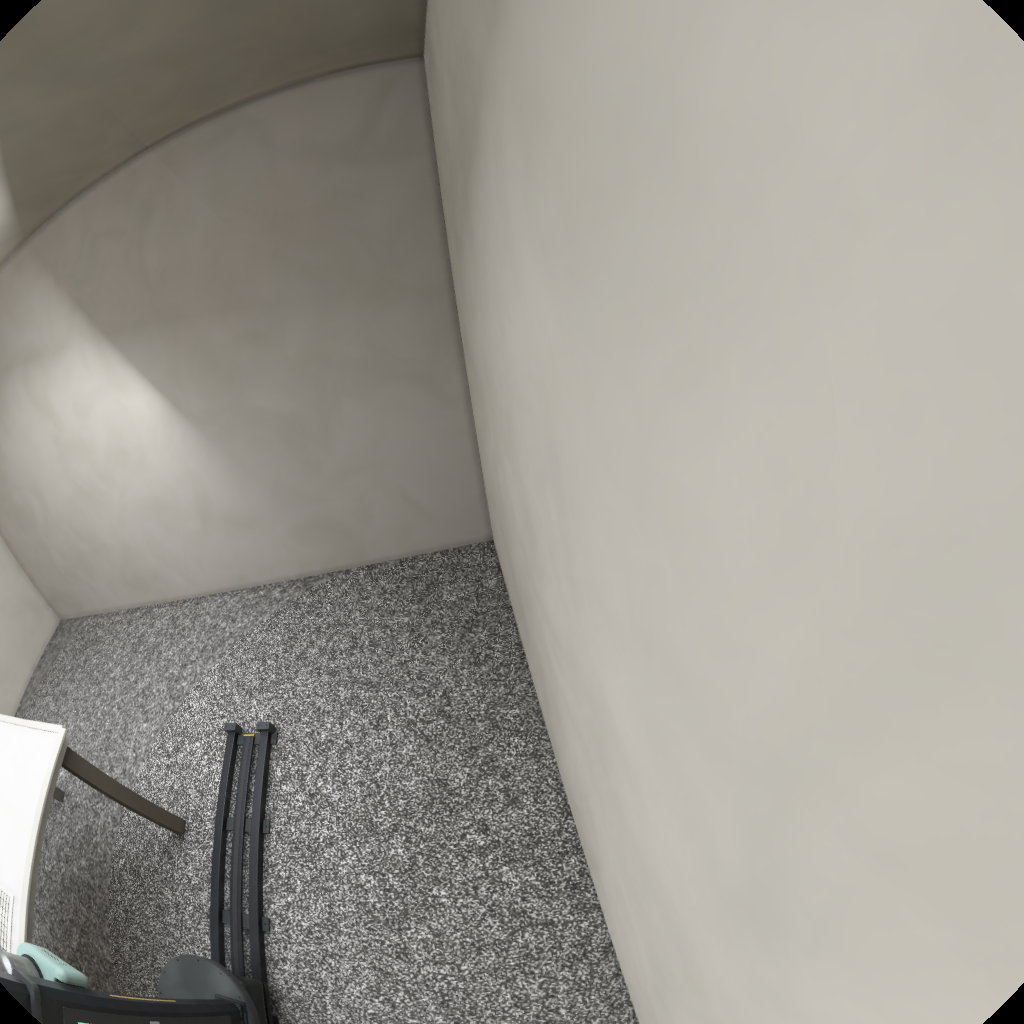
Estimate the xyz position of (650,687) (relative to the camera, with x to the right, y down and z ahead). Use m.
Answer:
(0.117, 0.148, 0.319)

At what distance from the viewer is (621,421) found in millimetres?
284

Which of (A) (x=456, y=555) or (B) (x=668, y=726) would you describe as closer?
(B) (x=668, y=726)

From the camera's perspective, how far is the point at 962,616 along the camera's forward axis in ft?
0.204

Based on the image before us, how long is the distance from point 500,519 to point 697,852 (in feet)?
4.511

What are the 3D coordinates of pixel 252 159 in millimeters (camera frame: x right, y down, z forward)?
(-1064, -1446, 1045)

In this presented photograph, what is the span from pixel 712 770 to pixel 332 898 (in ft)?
5.053

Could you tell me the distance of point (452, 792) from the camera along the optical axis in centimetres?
126.9

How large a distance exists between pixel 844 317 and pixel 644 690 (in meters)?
0.328

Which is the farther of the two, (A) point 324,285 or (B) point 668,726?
(A) point 324,285

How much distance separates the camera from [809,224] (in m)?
0.086

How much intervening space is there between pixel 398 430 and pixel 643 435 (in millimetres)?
1809

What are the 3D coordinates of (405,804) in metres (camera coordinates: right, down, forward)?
(-0.386, 1.061, 1.231)

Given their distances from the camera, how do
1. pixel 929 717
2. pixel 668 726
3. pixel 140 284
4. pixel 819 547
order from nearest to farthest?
pixel 929 717 → pixel 819 547 → pixel 668 726 → pixel 140 284

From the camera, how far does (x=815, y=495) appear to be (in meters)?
0.121

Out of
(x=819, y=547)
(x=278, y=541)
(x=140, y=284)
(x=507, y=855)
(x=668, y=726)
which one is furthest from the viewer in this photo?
(x=278, y=541)

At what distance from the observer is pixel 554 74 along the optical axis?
0.192 meters

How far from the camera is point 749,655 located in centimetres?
17.4

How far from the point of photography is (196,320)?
1.368 m

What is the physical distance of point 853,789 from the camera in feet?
0.321

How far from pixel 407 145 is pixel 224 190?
79.8 centimetres

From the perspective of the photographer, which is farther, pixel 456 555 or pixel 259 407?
pixel 456 555

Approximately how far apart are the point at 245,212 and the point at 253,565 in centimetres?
189.9
